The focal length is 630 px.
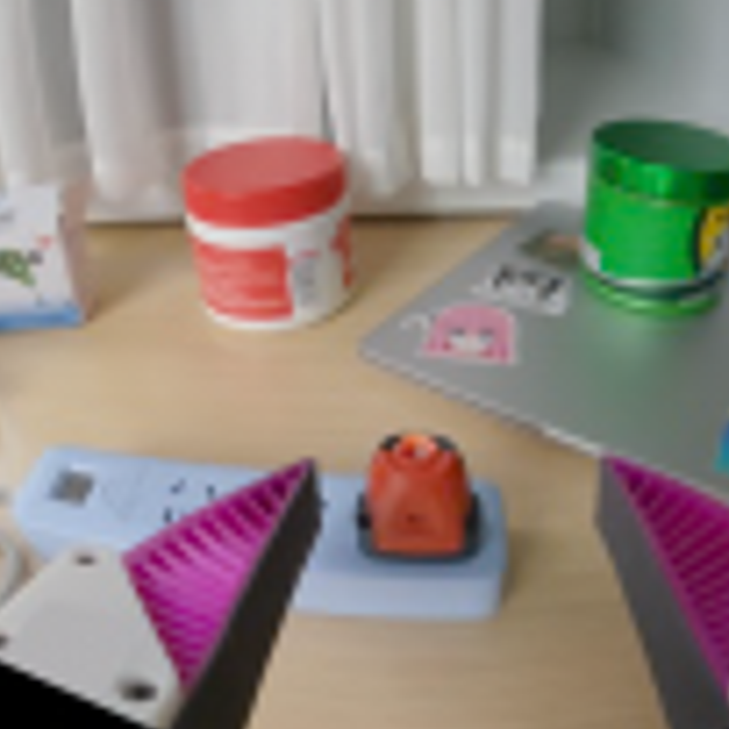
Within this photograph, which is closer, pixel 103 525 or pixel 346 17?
pixel 103 525

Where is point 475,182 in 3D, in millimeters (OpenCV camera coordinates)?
(71, -117, 388)

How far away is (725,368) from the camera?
0.905 ft

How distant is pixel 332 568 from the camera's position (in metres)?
0.20

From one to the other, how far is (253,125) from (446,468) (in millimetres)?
320

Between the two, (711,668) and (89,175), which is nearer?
(711,668)

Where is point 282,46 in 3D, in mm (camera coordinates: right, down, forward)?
(-60, -207, 374)

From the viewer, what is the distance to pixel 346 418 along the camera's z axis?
0.30 meters

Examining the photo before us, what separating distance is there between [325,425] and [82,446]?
0.410 feet

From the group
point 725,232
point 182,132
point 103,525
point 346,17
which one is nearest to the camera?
point 103,525

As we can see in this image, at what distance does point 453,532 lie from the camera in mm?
187

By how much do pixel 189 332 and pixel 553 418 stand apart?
0.709 feet

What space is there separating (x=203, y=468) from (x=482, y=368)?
0.14m

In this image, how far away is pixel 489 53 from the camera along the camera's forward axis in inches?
13.43

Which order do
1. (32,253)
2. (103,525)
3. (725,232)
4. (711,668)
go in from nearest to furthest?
(711,668) → (103,525) → (725,232) → (32,253)

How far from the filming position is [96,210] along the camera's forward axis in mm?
456

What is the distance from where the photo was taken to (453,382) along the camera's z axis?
293 mm

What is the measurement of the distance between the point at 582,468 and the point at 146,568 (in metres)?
0.20

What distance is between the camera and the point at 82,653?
0.08 m

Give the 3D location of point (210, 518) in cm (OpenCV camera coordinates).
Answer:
(-3.3, 3.4, 12.9)

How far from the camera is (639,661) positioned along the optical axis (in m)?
0.18

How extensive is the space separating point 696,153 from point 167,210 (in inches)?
14.62

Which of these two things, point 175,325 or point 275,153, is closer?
point 275,153
